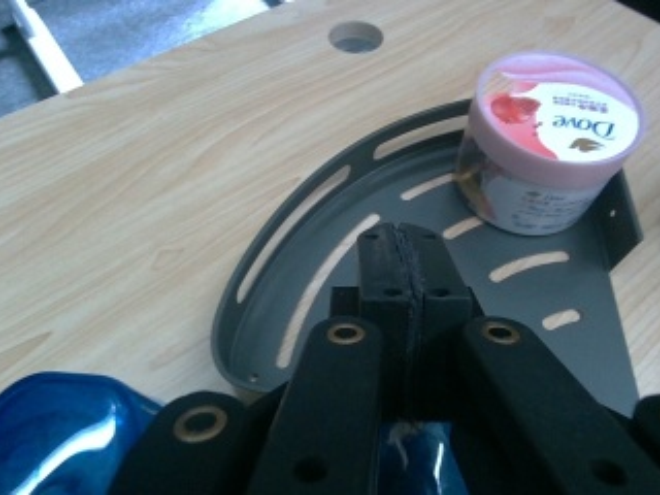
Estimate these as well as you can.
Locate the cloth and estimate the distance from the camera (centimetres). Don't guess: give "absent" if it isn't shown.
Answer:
absent
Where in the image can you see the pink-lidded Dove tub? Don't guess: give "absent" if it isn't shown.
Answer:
[549, 141]
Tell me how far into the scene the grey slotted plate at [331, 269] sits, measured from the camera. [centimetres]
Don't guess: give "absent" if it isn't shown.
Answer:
27.3 cm or so.
